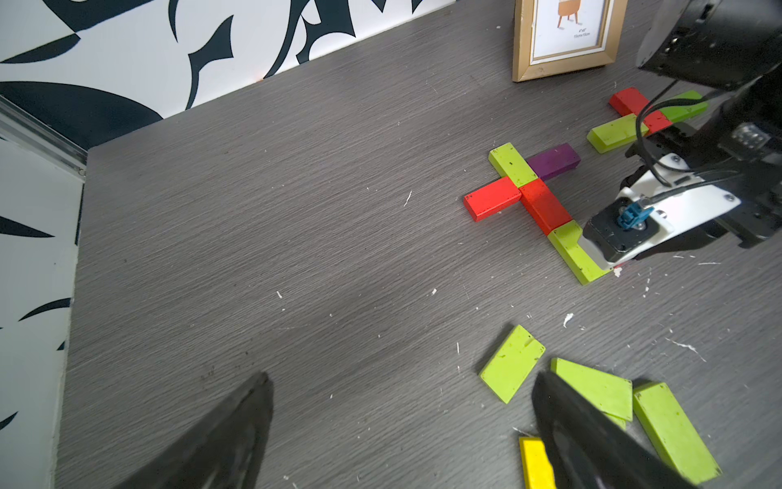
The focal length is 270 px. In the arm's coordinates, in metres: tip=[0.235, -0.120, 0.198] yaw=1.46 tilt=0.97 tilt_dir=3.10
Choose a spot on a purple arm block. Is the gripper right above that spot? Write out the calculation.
Purple arm block: pixel (560, 158)
Spot straight below the gripper: (419, 392)
Offset right in the image: about 0.181 m
Offset up in the image: about 0.232 m
Image right, in the arm's axes = (cos(yaw), sin(yaw)) = (cos(1.46), sin(1.46)) = (0.111, 0.994)
Image up, in the arm's axes = (-sin(yaw), cos(yaw)) = (-0.994, 0.111)
Move = offset right * image right + offset up * image up = 0.181 * (0.111, 0.994) + 0.232 * (-0.994, 0.111) = (-0.211, 0.206) m
Goal = tip + move = (0.235, -0.120) + (-0.211, 0.206) = (0.024, 0.086) m
Distance to move = sqrt((-0.211)^2 + 0.206^2) = 0.295 m
Lined up (within 0.02 m)? 0.295 >= 0.02, so no
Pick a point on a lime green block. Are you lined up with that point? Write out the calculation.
Lime green block: pixel (680, 447)
Spot straight below the gripper: (419, 392)
Offset right in the image: about 0.200 m
Offset up in the image: about -0.037 m
Image right, in the arm's axes = (cos(yaw), sin(yaw)) = (cos(1.46), sin(1.46)) = (0.111, 0.994)
Image up, in the arm's axes = (-sin(yaw), cos(yaw)) = (-0.994, 0.111)
Move = offset right * image right + offset up * image up = 0.200 * (0.111, 0.994) + (-0.037) * (-0.994, 0.111) = (0.059, 0.195) m
Goal = tip + move = (0.235, -0.120) + (0.059, 0.195) = (0.294, 0.075) m
Distance to move = sqrt(0.059^2 + 0.195^2) = 0.204 m
Lined up (within 0.02 m)? 0.204 >= 0.02, so no
